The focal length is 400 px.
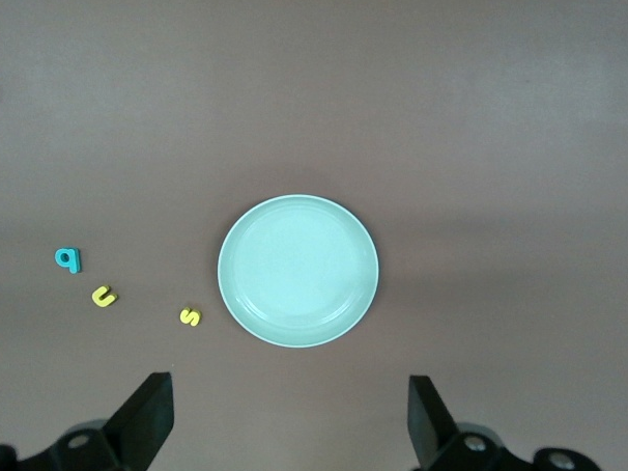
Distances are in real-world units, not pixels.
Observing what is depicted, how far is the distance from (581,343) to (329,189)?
0.420 metres

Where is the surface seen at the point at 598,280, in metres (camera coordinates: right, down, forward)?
(0.386, 0.061, 0.532)

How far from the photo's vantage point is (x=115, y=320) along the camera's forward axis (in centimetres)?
52.7

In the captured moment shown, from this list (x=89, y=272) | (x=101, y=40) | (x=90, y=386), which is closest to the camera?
(x=101, y=40)

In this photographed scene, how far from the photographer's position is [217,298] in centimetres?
52.5

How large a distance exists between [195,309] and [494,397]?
0.440 metres

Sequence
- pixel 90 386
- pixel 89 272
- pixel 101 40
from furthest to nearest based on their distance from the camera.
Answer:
pixel 90 386
pixel 89 272
pixel 101 40

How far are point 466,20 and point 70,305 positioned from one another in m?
0.600

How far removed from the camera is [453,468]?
0.309 ft

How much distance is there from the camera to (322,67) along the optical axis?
18.31 inches

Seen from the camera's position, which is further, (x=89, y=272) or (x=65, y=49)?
(x=89, y=272)

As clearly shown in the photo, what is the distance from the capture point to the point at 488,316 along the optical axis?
54.0 cm

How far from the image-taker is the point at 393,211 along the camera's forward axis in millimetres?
505

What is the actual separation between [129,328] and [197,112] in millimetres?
293

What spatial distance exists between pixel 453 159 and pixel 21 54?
514mm

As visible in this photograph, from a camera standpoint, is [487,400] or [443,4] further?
[487,400]

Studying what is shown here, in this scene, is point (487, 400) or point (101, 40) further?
point (487, 400)

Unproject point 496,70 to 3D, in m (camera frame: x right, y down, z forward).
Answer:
(0.217, -0.197, 0.470)

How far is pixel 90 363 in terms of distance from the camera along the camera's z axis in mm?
539

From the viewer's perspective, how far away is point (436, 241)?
1.689 feet

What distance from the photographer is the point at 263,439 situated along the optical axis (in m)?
0.573

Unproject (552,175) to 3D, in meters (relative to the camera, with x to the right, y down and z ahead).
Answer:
(0.303, -0.076, 0.500)

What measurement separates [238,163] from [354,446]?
0.434 meters
